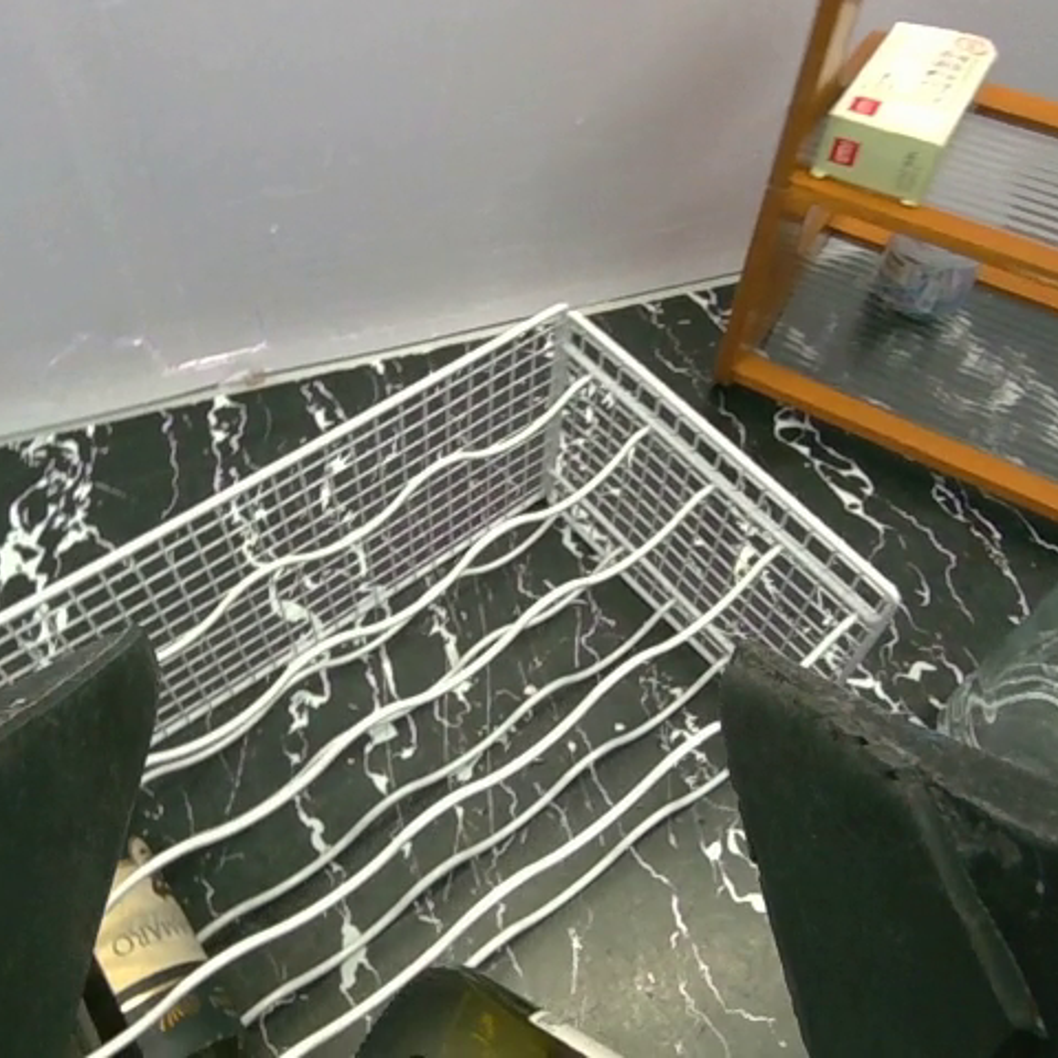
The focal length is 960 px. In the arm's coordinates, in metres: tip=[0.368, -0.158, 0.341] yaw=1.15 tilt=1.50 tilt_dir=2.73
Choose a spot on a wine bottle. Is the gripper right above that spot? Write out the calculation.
Wine bottle: at (148, 948)
Where the gripper would land: (446, 989)
Error right in the picture ~ -0.113 m
Error up in the picture ~ 0.010 m
Picture right, in the arm's axes = (cos(yaw), sin(yaw)) = (cos(1.15), sin(1.15)) = (0.408, 0.913)
Picture up, in the arm's axes = (-sin(yaw), cos(yaw)) = (-0.913, 0.408)
Move = error right * picture right + error up * picture up = -0.113 * (0.408, 0.913) + 0.010 * (-0.913, 0.408) = (-0.055, -0.099) m
New position = tip + move = (0.368, -0.158) + (-0.055, -0.099) = (0.313, -0.257) m
Length of the move = sqrt((-0.055)**2 + (-0.099)**2) = 0.113 m
Lined up (within 0.02 m)? 0.113 >= 0.02, so no
